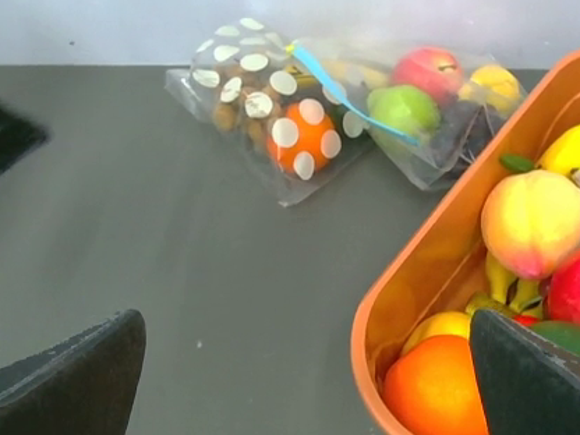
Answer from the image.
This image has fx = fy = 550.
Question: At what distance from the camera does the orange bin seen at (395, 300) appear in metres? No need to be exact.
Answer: Around 0.37 m.

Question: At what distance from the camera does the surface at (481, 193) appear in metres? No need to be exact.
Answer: Around 0.42 m.

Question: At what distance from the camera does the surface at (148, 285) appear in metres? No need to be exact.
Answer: Around 0.57 m.

